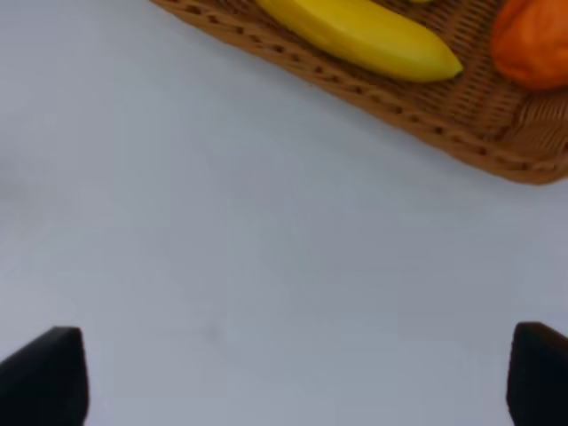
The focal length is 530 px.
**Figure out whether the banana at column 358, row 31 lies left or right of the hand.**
right

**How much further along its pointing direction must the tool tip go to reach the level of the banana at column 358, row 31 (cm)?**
around 24.6 centimetres

